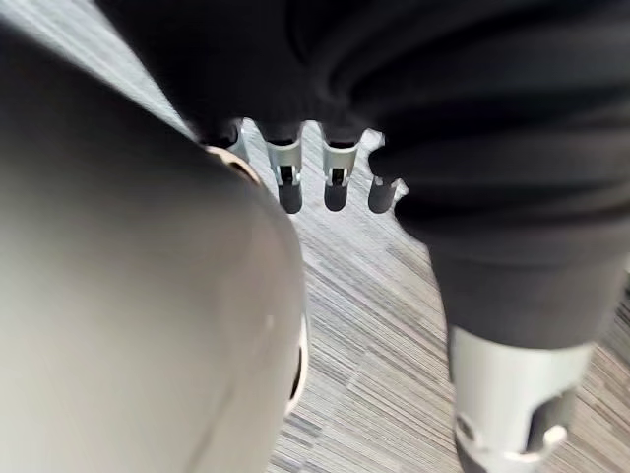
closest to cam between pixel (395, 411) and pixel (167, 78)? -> pixel (167, 78)
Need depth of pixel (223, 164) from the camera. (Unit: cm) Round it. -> 10 centimeters
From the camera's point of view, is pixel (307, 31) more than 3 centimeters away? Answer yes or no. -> yes
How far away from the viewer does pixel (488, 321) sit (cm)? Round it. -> 6 centimeters
